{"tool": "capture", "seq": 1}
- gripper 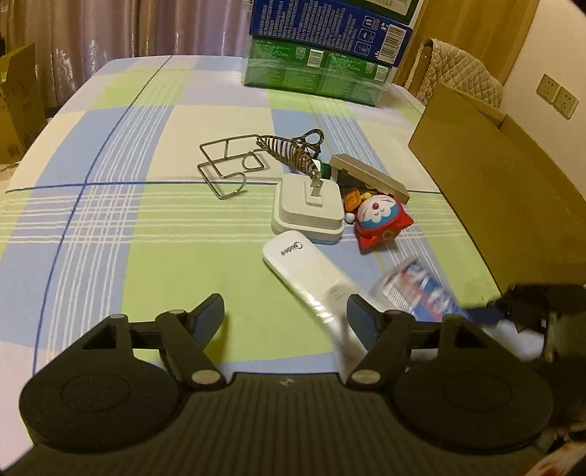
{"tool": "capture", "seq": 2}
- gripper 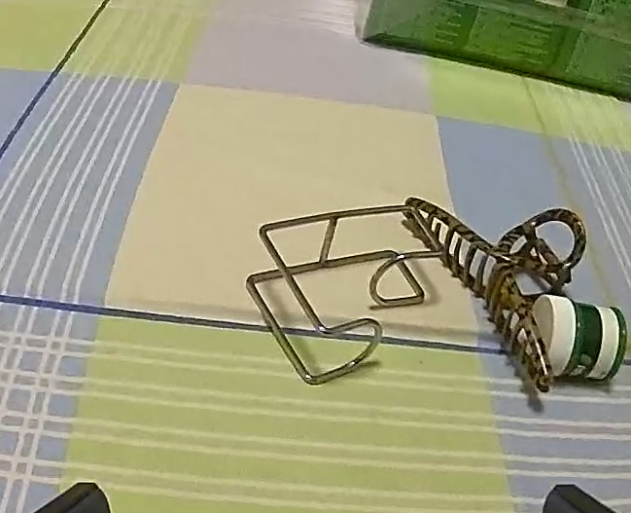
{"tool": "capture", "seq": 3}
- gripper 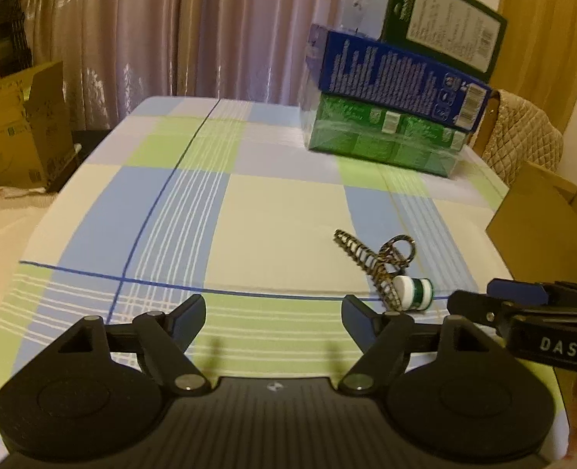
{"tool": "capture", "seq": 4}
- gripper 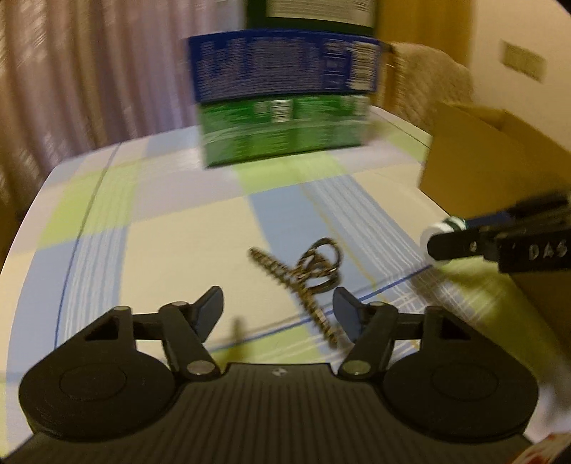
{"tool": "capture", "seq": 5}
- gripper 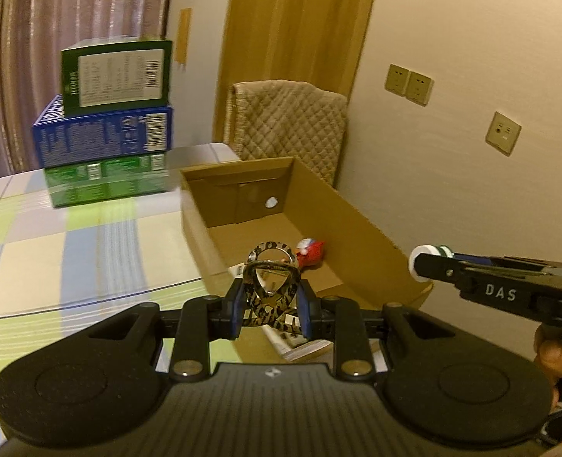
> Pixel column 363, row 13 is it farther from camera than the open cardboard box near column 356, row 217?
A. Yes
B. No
A
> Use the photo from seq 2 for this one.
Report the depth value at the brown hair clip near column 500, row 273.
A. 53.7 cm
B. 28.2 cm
B
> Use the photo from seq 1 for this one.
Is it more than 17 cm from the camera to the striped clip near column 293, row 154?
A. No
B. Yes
B
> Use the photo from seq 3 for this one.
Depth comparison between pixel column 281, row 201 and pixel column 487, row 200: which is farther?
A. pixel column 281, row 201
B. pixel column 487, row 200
B
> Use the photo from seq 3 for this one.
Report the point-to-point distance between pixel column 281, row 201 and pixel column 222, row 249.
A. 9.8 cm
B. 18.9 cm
A
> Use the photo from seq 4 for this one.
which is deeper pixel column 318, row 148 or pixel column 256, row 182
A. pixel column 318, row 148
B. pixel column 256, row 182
A
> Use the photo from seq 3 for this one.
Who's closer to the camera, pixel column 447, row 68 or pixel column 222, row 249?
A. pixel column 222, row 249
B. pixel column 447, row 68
A
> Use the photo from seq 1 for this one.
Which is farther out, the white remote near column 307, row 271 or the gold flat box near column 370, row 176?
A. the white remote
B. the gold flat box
B
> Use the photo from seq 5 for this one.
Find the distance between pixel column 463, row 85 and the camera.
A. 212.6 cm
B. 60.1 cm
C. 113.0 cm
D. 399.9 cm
B
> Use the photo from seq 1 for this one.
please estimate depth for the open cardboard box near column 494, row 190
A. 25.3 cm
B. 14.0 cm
A
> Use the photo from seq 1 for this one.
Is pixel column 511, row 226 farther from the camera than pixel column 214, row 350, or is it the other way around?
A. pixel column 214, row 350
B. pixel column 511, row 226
B
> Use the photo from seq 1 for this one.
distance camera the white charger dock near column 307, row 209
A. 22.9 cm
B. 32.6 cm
A
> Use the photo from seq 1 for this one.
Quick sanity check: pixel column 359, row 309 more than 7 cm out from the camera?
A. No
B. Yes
B
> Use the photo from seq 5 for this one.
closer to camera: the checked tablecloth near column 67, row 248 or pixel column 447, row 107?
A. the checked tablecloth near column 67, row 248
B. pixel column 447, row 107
A
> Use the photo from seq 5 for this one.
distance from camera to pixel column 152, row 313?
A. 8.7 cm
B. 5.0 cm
A
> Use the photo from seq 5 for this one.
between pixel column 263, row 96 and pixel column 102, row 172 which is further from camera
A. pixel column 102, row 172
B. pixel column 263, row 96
B
